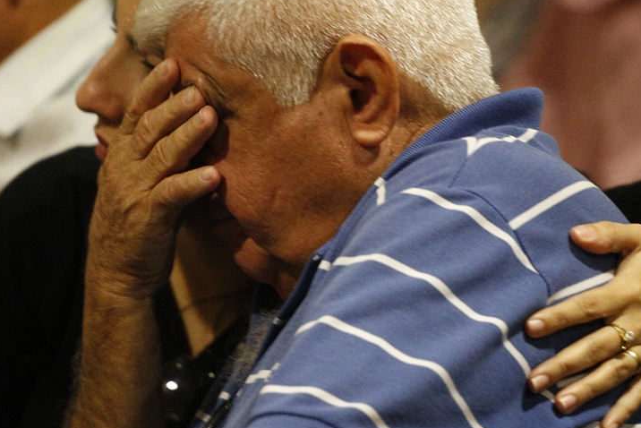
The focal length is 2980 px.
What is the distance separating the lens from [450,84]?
299cm

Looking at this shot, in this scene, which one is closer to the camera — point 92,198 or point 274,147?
point 274,147

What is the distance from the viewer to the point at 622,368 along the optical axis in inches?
108

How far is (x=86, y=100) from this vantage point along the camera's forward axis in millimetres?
3611

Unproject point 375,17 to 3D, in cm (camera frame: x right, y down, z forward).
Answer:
(5, -19, 292)

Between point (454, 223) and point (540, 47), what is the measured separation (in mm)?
3842

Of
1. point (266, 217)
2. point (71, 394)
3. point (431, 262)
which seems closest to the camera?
point (431, 262)

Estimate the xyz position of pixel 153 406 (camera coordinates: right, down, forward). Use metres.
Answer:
(-0.18, 0.21, 3.27)

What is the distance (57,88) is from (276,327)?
176 centimetres

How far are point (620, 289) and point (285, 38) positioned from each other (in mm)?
418

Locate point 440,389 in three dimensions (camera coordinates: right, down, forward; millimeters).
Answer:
(97, 143, 2438)

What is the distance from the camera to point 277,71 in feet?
9.64

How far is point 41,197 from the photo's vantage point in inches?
156

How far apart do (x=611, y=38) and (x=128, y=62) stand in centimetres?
261

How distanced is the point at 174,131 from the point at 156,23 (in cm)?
12

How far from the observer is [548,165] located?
2.85m

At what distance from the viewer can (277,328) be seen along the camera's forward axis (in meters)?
2.92

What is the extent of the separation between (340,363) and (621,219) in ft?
2.00

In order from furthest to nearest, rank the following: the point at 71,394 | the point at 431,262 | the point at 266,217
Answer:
the point at 71,394
the point at 266,217
the point at 431,262

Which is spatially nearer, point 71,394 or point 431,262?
point 431,262

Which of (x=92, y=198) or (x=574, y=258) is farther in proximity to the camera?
(x=92, y=198)

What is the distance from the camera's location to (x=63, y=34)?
4.79 m

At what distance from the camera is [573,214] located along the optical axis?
2825 mm
